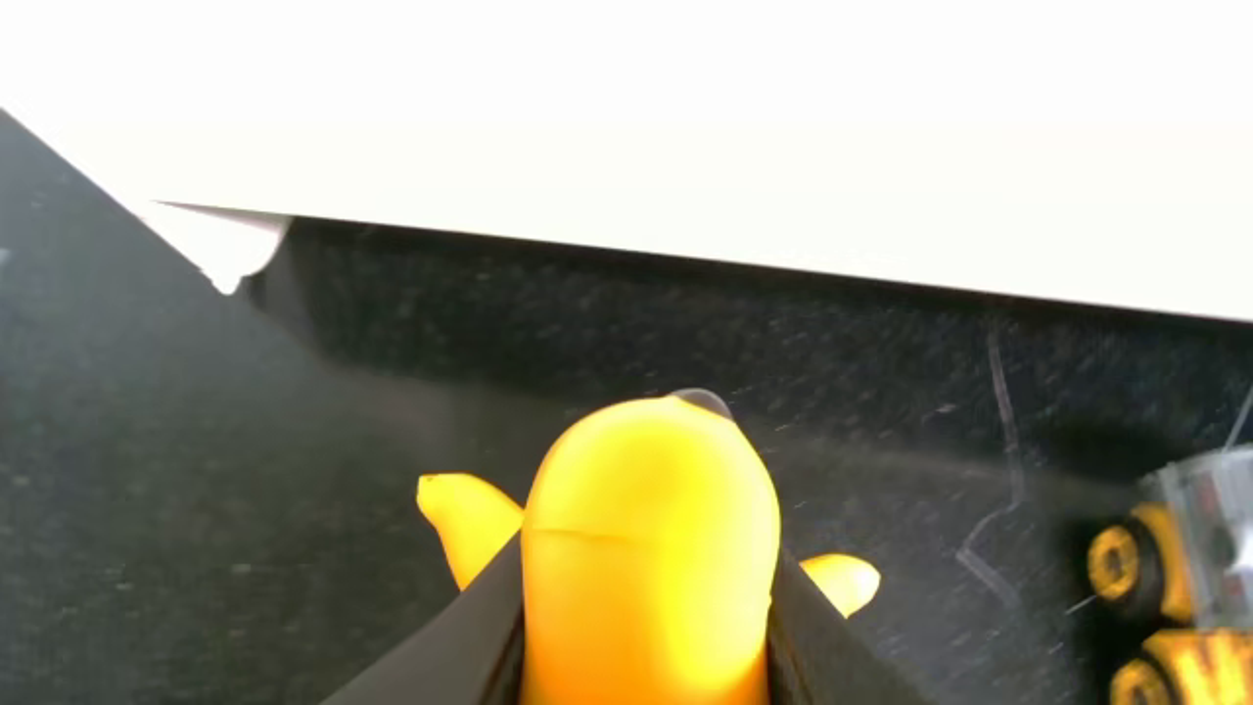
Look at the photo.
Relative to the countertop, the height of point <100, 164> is 96 millimeters.
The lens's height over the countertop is 260 millimeters.
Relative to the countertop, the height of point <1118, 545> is 20 millimeters.
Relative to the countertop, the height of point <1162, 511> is 40 millimeters.
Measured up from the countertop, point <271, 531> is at 0 millimeters.
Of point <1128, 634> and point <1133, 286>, point <1133, 286> is higher.
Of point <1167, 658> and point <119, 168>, point <119, 168> is higher.
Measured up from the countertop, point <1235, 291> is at 90 millimeters.
